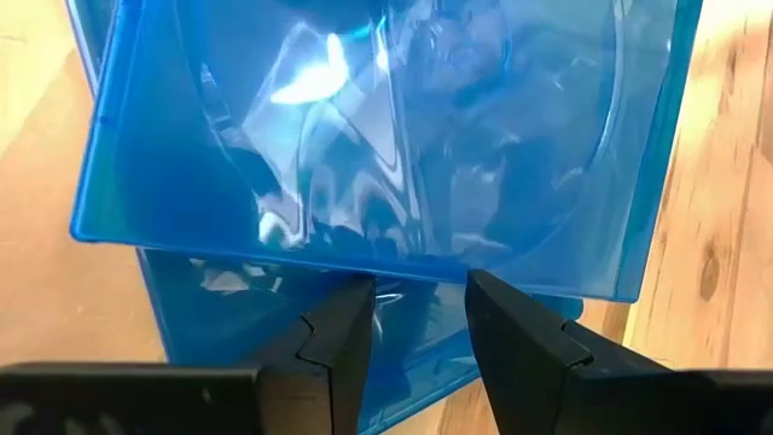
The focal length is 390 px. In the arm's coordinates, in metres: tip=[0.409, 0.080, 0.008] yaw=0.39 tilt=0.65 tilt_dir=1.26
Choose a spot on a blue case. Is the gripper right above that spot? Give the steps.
Blue case: pixel (419, 139)
Going straight down, the gripper lands at: (413, 288)
Gap right in the picture ≈ 0.001 m
Gap up in the picture ≈ 0.045 m
Picture right, in the arm's axes = (cos(yaw), sin(yaw)) = (cos(0.39), sin(0.39)) = (0.925, 0.380)
Picture up, in the arm's axes = (-sin(yaw), cos(yaw)) = (-0.380, 0.925)
Move = gap right × picture right + gap up × picture up = 0.001 × (0.925, 0.380) + 0.045 × (-0.380, 0.925) = (-0.016, 0.042) m
Goal = tip + move = (0.409, 0.080) + (-0.016, 0.042) = (0.393, 0.122) m
Length of the move = √((-0.016)² + 0.042²) = 0.045 m
Lined up (within 0.02 m)? 0.045 ≥ 0.02, so no
